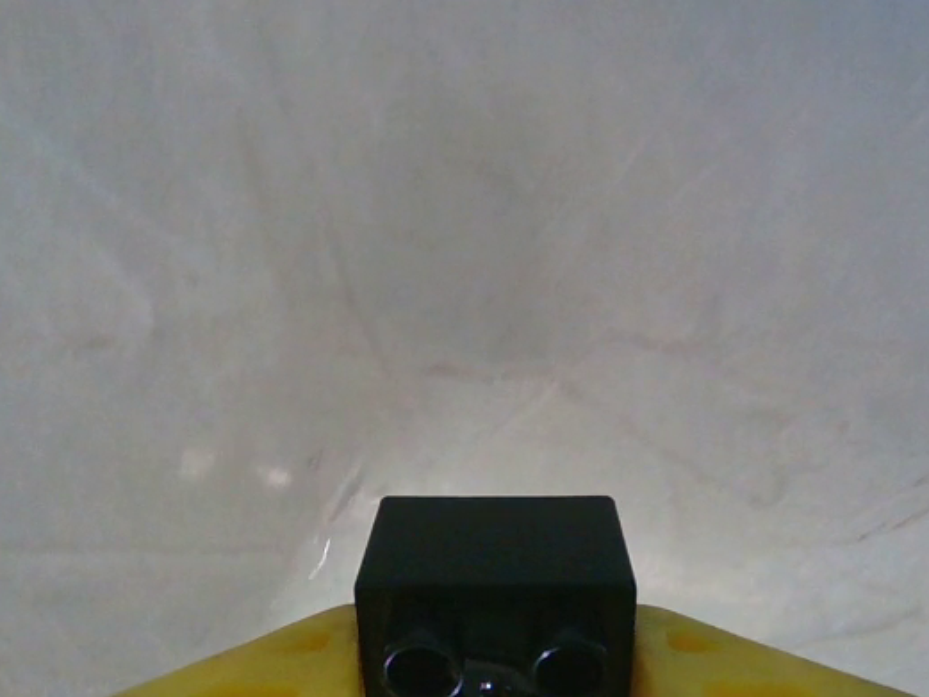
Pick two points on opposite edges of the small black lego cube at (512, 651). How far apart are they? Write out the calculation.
True size ≈ 3.1 cm
Edges: (359, 651), (633, 651)
Size in pixels = 633 - 359 = 274 px
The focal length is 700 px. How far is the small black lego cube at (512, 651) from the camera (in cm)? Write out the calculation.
Depth = focal length × true size / size in pixels = 700 × 3.1 / 274 = 7.9 cm
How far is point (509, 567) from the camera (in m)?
0.080
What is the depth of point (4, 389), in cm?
14.5
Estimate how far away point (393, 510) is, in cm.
9.5
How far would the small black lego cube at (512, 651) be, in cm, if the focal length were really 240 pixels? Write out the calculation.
Depth = focal length × true size / size in pixels = 240 × 3.1 / 274 = 2.7 cm
